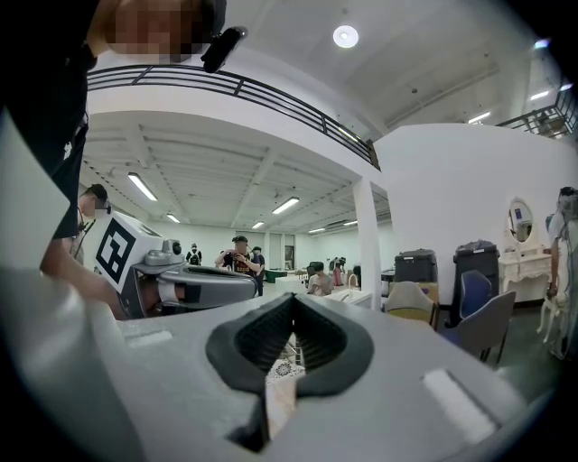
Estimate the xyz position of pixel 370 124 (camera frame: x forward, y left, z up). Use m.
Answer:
(3.421, -2.508, 3.273)

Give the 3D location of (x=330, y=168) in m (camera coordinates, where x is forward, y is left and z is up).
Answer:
(1.888, -0.553, 0.864)

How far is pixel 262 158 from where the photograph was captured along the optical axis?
194.7cm

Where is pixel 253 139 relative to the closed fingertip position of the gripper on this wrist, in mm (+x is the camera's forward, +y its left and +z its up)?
(1220, 428, 1018)

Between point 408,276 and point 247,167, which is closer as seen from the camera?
point 408,276

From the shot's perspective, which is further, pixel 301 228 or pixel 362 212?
pixel 301 228

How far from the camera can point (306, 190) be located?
309.6 centimetres

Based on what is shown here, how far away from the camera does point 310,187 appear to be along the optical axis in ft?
9.674

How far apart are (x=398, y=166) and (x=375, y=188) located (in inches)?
29.19

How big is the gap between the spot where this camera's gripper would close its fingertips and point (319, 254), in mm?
5702

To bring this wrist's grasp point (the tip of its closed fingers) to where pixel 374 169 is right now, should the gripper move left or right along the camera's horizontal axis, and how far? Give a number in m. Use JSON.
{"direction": "right", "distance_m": 1.640}

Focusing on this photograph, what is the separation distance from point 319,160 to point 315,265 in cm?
186.7

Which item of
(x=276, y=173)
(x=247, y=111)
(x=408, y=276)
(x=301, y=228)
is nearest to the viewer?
(x=247, y=111)

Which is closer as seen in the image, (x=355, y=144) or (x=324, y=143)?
(x=324, y=143)

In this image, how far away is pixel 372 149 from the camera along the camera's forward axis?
288.1cm

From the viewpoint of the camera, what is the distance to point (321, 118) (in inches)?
82.01

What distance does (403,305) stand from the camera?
1.017m

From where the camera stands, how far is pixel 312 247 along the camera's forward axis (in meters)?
5.609

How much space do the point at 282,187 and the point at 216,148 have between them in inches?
61.11

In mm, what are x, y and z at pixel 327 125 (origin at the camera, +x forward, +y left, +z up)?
(2198, -657, 1912)

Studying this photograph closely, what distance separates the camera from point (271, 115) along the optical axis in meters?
1.323

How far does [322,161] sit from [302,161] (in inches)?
18.25

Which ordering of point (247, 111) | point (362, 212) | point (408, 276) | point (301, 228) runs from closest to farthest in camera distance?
point (247, 111)
point (408, 276)
point (362, 212)
point (301, 228)

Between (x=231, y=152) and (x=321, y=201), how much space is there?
96.86 inches

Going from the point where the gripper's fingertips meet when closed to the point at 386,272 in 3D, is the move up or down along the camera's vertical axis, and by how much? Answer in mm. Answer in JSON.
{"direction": "down", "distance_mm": 1110}

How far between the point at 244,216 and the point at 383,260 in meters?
5.399

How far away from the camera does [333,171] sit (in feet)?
6.489
